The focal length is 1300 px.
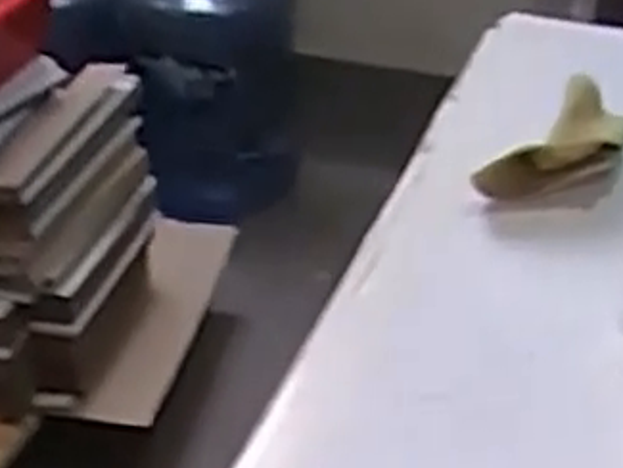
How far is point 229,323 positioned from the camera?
191.4cm

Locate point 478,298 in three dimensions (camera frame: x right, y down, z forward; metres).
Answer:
(0.078, 0.030, 0.606)

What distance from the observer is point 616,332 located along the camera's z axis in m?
0.562

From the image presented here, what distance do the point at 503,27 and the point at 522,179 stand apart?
0.756ft

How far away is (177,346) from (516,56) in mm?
1089

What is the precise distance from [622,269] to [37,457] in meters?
1.213

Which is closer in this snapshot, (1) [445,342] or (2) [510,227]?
(1) [445,342]

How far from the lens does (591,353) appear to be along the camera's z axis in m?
0.556

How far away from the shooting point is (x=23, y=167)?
4.764 ft

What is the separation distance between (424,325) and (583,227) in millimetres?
121

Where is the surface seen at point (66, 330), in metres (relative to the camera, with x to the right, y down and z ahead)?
(-0.275, 0.110, 1.500)

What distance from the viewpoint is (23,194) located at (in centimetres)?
144.1

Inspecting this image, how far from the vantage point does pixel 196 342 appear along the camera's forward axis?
6.244ft

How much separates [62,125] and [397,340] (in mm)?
992

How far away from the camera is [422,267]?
0.640 m

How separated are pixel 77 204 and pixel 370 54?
851 millimetres

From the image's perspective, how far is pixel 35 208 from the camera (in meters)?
1.464

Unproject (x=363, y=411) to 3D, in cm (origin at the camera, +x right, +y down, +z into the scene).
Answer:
(2.2, 7.4, 54.5)

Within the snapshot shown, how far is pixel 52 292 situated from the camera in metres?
1.484
